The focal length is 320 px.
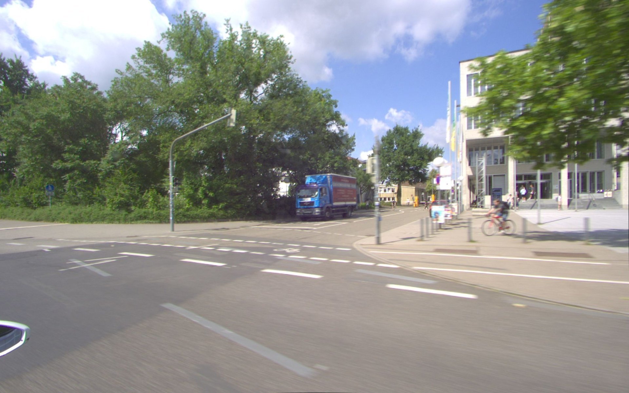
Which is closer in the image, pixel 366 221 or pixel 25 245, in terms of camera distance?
pixel 25 245

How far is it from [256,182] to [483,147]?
1416 inches

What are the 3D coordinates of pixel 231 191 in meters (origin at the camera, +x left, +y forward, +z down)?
(7.22, 27.82, -0.89)

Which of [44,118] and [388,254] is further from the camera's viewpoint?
[44,118]

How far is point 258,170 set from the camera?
28579mm

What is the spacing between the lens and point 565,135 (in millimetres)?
11756

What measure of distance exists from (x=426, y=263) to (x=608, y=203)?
4204cm

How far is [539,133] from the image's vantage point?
9.67 m

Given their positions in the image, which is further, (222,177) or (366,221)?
(222,177)

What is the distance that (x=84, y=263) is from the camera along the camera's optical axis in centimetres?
820

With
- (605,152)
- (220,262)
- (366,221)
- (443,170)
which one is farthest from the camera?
(605,152)

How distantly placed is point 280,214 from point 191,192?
860 centimetres

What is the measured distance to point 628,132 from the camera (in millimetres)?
11255

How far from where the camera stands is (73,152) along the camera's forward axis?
27894 mm

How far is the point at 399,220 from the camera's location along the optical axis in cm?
2627

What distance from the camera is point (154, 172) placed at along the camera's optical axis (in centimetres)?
3487

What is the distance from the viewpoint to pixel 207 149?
27886mm

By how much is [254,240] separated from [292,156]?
20347 mm

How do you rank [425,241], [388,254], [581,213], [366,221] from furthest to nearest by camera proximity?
[581,213]
[366,221]
[425,241]
[388,254]

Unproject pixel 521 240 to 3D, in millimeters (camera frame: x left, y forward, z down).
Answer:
(-7845, 12208, 1375)

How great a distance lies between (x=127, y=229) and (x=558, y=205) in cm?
4504

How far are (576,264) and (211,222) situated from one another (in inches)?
858

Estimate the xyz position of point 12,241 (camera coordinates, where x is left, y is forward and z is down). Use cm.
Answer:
(1291, 1375, 162)
